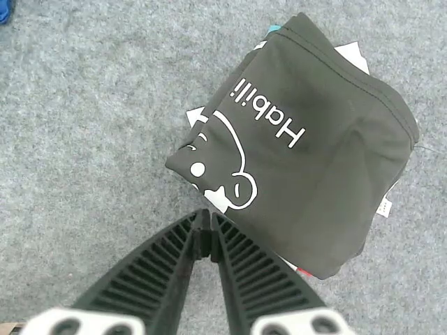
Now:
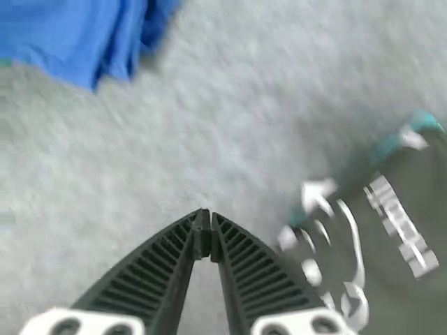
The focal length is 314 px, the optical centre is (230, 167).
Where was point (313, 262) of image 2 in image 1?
[202, 165]
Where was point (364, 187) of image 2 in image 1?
[232, 93]
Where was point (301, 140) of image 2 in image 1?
[175, 78]
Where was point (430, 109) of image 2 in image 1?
[279, 23]
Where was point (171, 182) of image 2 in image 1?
[63, 147]
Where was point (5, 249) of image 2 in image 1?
out of view
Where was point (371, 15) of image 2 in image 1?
out of view
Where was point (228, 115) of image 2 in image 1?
[98, 71]
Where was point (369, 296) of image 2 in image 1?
[261, 180]
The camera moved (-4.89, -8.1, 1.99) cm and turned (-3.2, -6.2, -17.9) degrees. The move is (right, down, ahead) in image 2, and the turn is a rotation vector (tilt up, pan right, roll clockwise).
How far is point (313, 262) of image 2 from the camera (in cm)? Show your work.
Same point in image 1: (202, 165)
Lens distortion: small
With the camera's turn undone = (202, 165) rotated by (3.2, 6.2, 17.9) degrees = (240, 144)
Parallax in y = 144 - 262 = -118 px
Pixels from centre = 144 - 167 = -23 px
Depth = (focal length × move down - pixels from centre × move ahead) / parallax = (314 × (-8.1) - (-23) × 1.99) / (-118) = (-2543.4 - (-45.77)) / (-118) = -2497.63 / (-118) = 21.2 cm
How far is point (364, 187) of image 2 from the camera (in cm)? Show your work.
Same point in image 1: (232, 93)
Lens distortion: small
With the camera's turn undone = (232, 93) rotated by (3.2, 6.2, 17.9) degrees = (292, 83)
Parallax in y = 83 - 187 = -104 px
Pixels from centre = 83 - 167 = -84 px
Depth = (focal length × move down - pixels from centre × move ahead) / parallax = (314 × (-8.1) - (-84) × 1.99) / (-104) = (-2543.4 - (-167.16)) / (-104) = -2376.24 / (-104) = 22.8 cm
